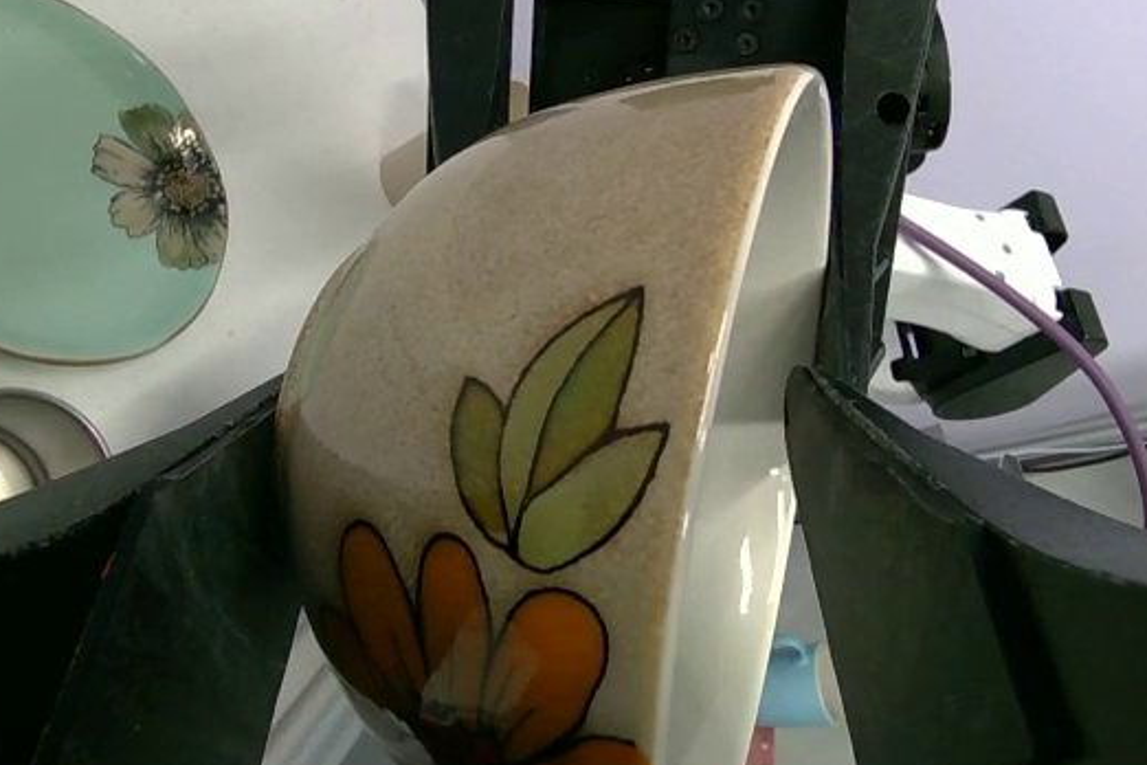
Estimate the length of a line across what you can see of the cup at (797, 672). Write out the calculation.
Actual size ~ 9.3 cm
Edges: (797, 638), (797, 726)
Size in the image = 726 - 638 = 88 px
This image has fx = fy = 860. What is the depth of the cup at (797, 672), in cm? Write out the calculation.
Distance from the camera = focal length * actual size / size in the image = 860 * 9.3 / 88 = 90.9 cm
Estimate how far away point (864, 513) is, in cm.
10.5
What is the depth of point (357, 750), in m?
0.501
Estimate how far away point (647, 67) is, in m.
0.227
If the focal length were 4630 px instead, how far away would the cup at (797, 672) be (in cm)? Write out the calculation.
Distance from the camera = focal length * actual size / size in the image = 4630 * 9.3 / 88 = 489.3 cm
